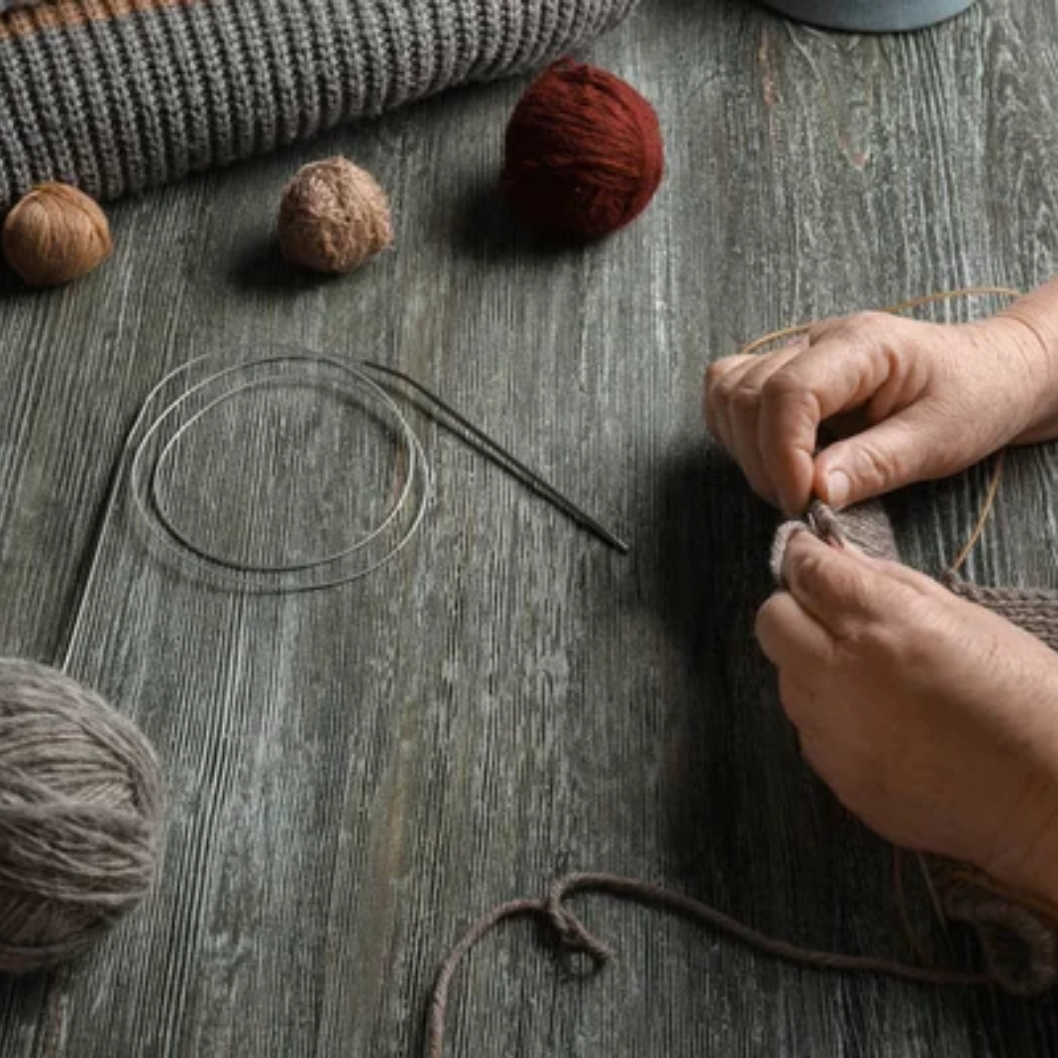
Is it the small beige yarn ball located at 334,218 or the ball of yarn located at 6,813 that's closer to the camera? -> It's the ball of yarn.
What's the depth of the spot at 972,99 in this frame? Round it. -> It's 104 cm away.
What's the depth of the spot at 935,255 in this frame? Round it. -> Somewhere near 98 cm.
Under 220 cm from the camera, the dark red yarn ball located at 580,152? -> Yes.
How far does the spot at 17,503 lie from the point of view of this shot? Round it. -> The spot at 17,503 sits about 90 cm away.
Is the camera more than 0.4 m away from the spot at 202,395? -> Yes.
